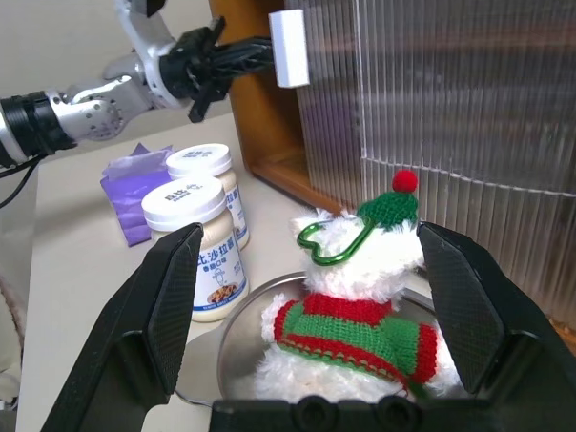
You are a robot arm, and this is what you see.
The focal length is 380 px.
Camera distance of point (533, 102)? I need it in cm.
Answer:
18.3 cm
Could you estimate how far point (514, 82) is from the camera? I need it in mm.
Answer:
186 mm
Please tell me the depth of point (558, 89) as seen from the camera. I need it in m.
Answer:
0.172 m
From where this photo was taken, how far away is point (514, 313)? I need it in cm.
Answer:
7.0 cm
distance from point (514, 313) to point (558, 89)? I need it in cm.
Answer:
15.1 cm
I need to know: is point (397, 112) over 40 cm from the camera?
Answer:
nope
